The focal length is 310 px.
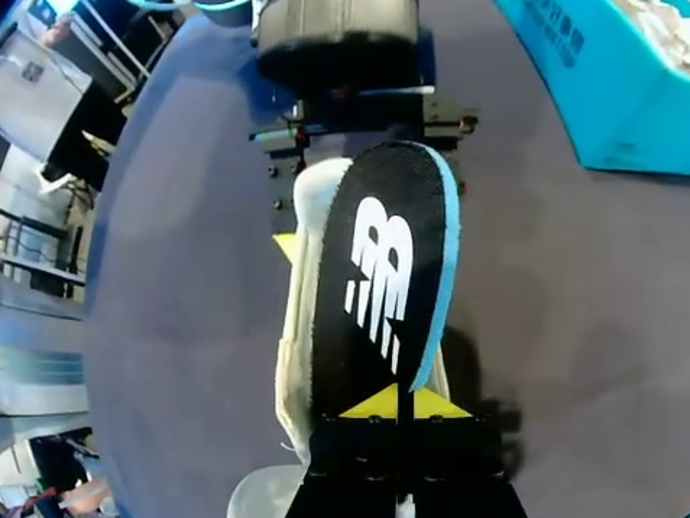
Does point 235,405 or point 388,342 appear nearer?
point 388,342

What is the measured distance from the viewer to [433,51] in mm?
275

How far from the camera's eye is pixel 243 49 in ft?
1.205

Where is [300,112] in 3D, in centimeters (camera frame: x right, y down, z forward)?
(-3.0, -8.7, 16.7)

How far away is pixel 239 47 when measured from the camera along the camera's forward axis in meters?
0.375

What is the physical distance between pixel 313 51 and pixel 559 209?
0.719 feet

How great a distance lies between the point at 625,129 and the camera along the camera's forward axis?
0.136 m

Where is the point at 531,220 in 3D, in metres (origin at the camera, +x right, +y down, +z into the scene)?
(0.145, -0.032, 0.205)

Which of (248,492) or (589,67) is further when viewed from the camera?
(248,492)

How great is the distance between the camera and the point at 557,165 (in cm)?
20.9

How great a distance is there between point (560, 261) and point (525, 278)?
0.113ft

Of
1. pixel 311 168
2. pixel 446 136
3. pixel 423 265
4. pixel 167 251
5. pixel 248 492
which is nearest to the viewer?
pixel 423 265

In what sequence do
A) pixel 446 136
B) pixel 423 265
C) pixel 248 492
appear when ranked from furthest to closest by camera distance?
pixel 248 492
pixel 446 136
pixel 423 265

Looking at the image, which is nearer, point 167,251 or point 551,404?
point 551,404

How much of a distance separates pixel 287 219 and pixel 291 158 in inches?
1.45

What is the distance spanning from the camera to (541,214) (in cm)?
20.4

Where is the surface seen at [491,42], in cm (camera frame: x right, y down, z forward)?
(15.4, -26.1, 26.1)

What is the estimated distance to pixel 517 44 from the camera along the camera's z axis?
253 mm

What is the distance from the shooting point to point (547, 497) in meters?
0.145

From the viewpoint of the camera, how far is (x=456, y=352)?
0.651 feet

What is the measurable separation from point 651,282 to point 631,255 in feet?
0.111

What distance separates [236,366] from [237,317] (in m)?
0.042

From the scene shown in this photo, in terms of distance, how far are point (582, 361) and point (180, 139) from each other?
497 mm
